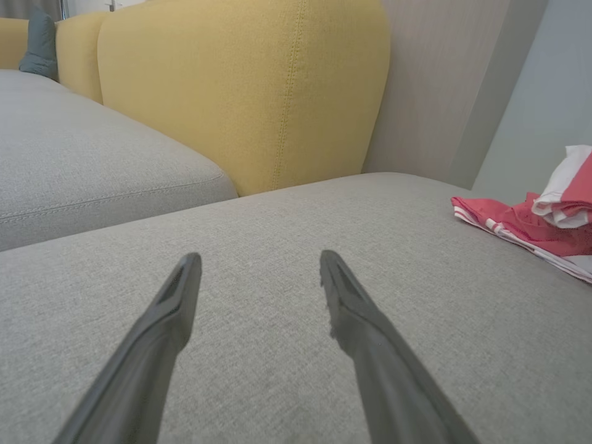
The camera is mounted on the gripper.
Of the two, pixel <246, 79> and the teal cushion located at <39, 43>, which is closest to the camera?
pixel <246, 79>
Depth-wise, pixel <171, 98> or the yellow backrest located at <246, 92>: which comes first?
yellow backrest located at <246, 92>
Can you tell how far pixel <208, 216> is from the camera? Report lengths in cm. No need to be exact.
30
Which is at a greater distance from the camera, pixel <470, 244> or pixel <203, 391>?
pixel <470, 244>
